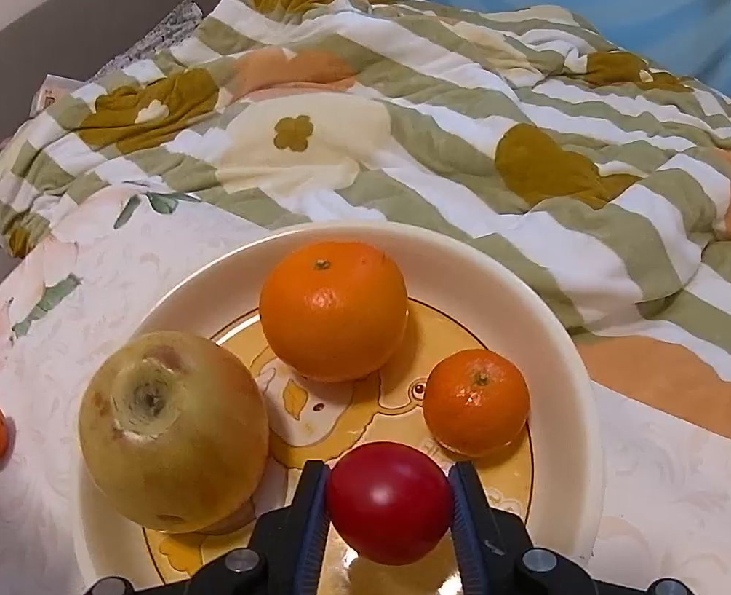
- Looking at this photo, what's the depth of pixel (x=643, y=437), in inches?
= 6.4
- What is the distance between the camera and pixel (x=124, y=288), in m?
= 0.256
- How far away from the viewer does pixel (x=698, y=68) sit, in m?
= 0.838
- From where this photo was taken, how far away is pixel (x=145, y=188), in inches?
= 14.0
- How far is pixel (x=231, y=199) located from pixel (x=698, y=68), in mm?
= 1205
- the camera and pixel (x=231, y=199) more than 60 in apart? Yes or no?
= no
